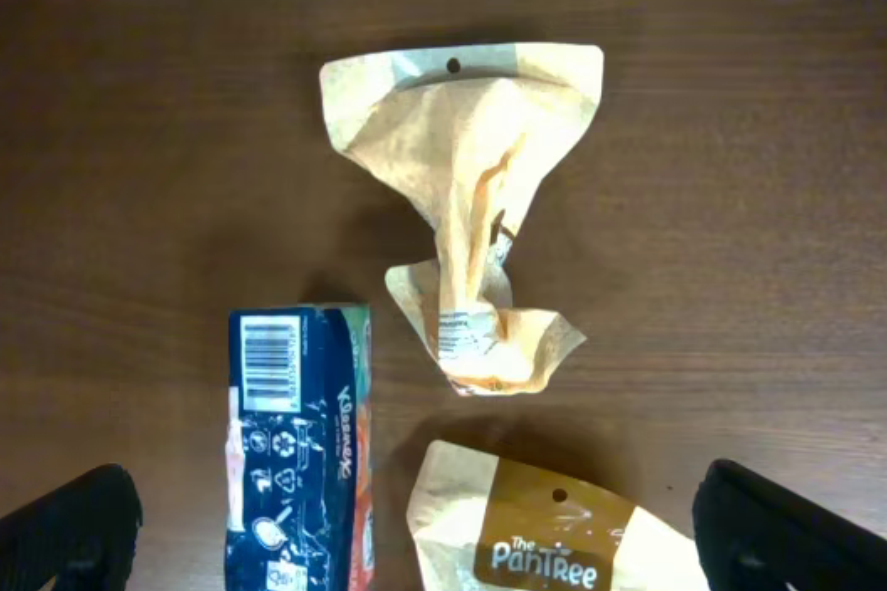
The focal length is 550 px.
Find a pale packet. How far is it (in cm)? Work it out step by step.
Location: (459, 118)
Edge pixels: (461, 47), (461, 393)
Span in pixels = 393 − 47 = 346 px
Physical span ≈ 18.4 cm
Depth = focal length × physical span ÷ span in pixels = 550 × 18.4 ÷ 346 = 29.2 cm
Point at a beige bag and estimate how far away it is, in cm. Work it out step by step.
Location: (526, 536)
Edge pixels: (409, 522), (662, 522)
Span in pixels = 662 − 409 = 253 px
Physical span ≈ 12.6 cm
Depth = focal length × physical span ÷ span in pixels = 550 × 12.6 ÷ 253 = 27.4 cm
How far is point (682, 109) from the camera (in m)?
0.30
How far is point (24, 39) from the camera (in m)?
0.38
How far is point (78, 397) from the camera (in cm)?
36.5
